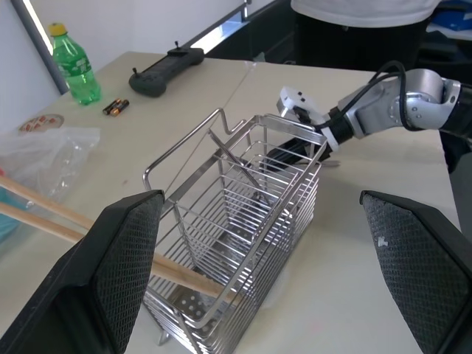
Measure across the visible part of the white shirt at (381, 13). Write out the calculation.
Actual span ≈ 31.5 cm
Edge pixels: (300, 13), (431, 13)
Span in the image = 431 − 300 = 131 px
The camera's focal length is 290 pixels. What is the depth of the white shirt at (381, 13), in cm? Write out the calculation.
Depth = focal length × actual span ÷ span in the image = 290 × 31.5 ÷ 131 = 69.7 cm
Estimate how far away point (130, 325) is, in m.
0.07
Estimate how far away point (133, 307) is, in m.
0.07
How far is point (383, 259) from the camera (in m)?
0.09
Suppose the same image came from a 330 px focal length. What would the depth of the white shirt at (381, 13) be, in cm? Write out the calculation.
Depth = focal length × actual span ÷ span in the image = 330 × 31.5 ÷ 131 = 79.4 cm
